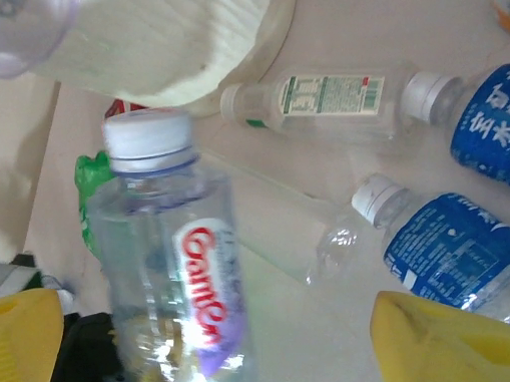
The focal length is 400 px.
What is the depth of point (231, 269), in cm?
14.1
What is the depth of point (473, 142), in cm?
21.1
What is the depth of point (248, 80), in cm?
37.9
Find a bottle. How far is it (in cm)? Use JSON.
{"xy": [177, 269], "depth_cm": 13.2}
